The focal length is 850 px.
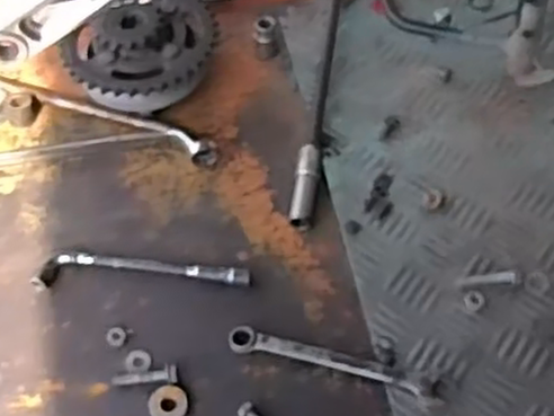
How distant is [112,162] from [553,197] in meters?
0.372

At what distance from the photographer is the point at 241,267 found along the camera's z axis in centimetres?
66.1

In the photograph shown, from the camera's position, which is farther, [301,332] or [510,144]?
[510,144]

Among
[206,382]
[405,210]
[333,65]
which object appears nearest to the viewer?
[206,382]

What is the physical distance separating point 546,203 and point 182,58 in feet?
1.080

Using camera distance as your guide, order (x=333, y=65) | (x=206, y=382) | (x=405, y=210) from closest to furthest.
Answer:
(x=206, y=382) < (x=405, y=210) < (x=333, y=65)

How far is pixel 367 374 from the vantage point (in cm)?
62.1

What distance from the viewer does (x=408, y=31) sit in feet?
2.638

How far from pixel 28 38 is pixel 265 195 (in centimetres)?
29.6

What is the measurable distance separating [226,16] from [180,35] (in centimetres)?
9.0

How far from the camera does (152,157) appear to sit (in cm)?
74.1

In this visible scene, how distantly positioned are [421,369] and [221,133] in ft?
0.894

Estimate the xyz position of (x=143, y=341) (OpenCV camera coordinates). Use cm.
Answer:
(-10.0, 9.9, 63.6)

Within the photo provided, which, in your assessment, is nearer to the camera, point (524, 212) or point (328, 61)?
point (524, 212)

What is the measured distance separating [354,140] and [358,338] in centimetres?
18.6

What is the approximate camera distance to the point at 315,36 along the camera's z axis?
822 millimetres

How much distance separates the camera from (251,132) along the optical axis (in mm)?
755

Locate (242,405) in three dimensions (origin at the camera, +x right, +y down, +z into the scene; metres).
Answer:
(-0.024, 0.137, 0.598)

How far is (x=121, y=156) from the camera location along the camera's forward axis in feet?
2.428

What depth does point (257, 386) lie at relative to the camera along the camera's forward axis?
2.027 ft

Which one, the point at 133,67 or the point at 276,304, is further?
the point at 133,67

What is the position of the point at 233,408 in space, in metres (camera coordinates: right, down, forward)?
(-0.031, 0.141, 0.607)

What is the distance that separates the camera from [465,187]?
0.718 m
